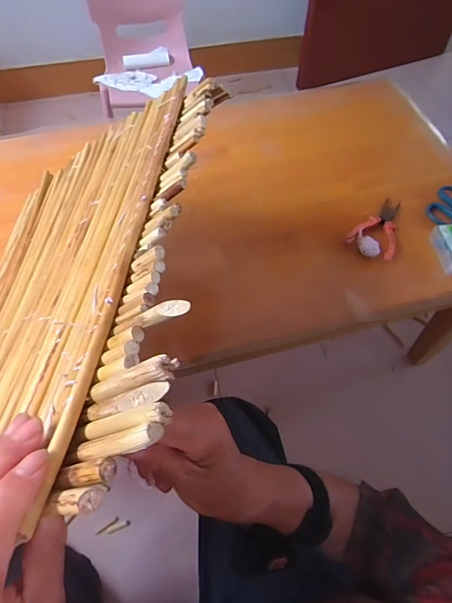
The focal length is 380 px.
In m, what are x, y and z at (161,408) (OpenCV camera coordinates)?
(-0.027, 0.045, 0.161)

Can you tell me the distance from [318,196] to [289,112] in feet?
1.064

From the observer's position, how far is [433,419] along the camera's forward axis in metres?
1.005

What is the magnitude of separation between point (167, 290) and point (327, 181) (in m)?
0.375

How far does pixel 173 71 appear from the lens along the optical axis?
3.874 feet

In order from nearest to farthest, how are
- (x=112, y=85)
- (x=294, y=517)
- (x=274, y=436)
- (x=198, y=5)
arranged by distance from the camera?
(x=294, y=517), (x=274, y=436), (x=112, y=85), (x=198, y=5)

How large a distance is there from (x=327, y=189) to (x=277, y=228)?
0.133m

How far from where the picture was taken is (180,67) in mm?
1184

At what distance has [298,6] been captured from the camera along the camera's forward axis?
127.8 cm

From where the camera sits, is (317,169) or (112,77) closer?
(317,169)

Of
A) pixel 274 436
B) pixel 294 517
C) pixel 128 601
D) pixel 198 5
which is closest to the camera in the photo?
pixel 294 517

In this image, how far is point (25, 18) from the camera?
1484mm

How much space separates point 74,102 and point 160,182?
1.402m

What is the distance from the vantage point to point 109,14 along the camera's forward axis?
108.4 cm

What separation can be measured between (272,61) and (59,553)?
5.437 feet

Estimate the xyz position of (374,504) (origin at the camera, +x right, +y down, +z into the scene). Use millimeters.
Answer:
(136, 185, 350)

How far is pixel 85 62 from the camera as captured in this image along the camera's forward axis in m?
1.466

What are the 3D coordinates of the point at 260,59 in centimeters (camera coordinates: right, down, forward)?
(13.3, -94.0, 149.4)

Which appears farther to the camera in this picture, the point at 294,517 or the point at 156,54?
the point at 156,54

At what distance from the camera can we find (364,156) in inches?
31.38

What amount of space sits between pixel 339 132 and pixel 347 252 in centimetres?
37.1

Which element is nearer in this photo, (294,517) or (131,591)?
(294,517)

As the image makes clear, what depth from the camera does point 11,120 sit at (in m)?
1.422
